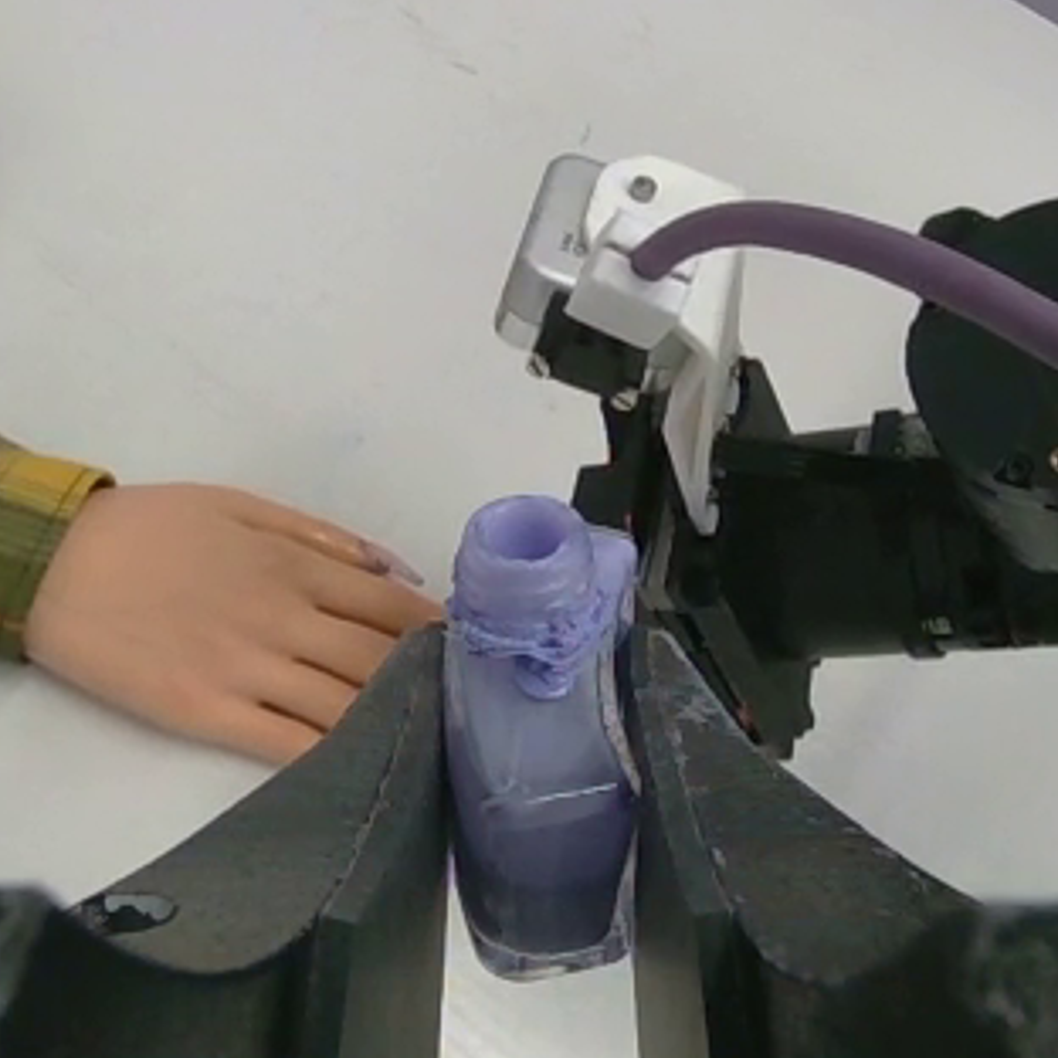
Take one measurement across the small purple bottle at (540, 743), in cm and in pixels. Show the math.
Real span ≈ 4.6 cm
Edge pixels: (540, 500), (540, 974)
Span in the image = 974 - 500 = 474 px
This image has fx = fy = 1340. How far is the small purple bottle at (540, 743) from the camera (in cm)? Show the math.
Depth = focal length · real span / span in the image = 1340 · 4.6 / 474 = 13.0 cm
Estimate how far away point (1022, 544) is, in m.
0.243
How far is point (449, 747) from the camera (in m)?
0.124
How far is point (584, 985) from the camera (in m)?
0.401
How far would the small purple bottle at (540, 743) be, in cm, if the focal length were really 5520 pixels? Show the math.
Depth = focal length · real span / span in the image = 5520 · 4.6 / 474 = 53.6 cm
